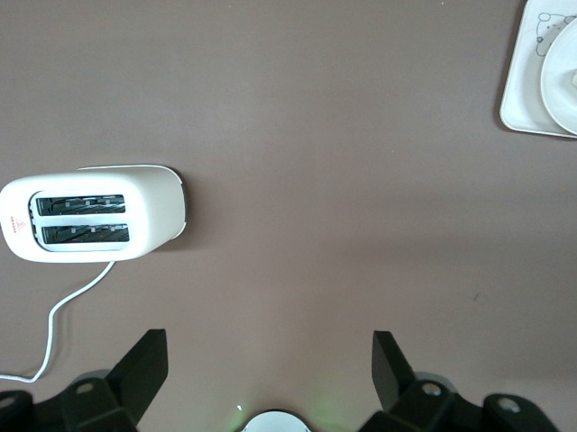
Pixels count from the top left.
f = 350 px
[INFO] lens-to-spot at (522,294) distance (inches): 25.4
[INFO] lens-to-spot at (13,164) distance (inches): 25.3
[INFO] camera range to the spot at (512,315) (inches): 25.8
